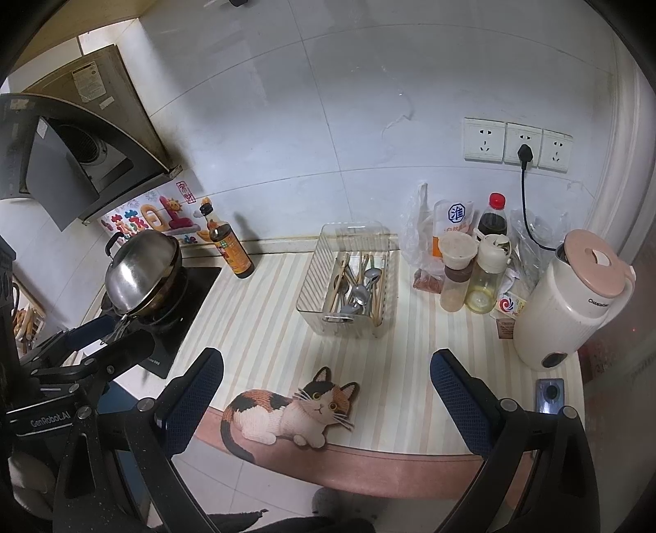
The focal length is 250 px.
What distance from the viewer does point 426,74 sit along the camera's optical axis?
1.011 feet

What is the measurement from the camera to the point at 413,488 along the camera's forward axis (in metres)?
0.299

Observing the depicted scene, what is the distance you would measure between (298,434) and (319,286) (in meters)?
0.328

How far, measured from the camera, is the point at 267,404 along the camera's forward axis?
46.4cm

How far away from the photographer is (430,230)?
19.95 inches

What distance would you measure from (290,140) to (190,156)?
0.952ft

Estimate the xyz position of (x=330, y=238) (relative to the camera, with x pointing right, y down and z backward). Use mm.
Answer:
(12, -112, -671)

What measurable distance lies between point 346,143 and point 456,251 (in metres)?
0.301

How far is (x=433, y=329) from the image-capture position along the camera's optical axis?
48.4 cm

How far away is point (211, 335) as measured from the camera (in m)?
0.614

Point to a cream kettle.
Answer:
(574,295)

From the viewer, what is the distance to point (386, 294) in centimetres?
56.8

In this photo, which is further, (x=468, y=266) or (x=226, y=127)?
(x=226, y=127)

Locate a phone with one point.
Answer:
(550, 395)

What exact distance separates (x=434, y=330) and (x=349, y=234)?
1.052ft

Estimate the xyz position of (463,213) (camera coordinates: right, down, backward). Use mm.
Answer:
(285, -139, -461)

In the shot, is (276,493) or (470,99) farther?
(276,493)

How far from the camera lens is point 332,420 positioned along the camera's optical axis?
419 mm

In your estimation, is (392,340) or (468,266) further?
(392,340)
